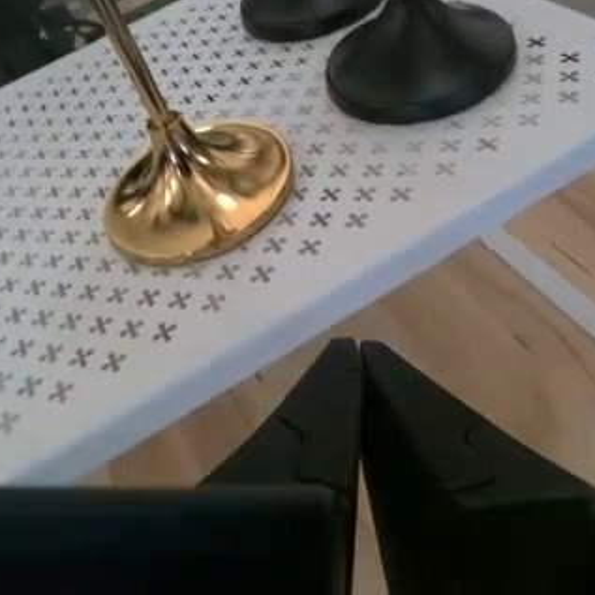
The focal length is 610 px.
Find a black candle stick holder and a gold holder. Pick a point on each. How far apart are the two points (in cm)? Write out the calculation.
Black candle stick holder: pixel (423, 61), depth ~ 19.8 cm
Gold holder: pixel (201, 190), depth ~ 18.4 cm
Difference in the image plane ~ 8.2 cm
Depth difference = 19.8 - 18.4 = 1.4 cm
Total distance = sqrt(difference in the image plane**2 + depth difference**2) = sqrt(8.2**2 + 1.4**2) = 8.3 cm
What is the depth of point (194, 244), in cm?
18.1
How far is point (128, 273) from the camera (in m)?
0.189
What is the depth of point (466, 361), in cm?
31.1
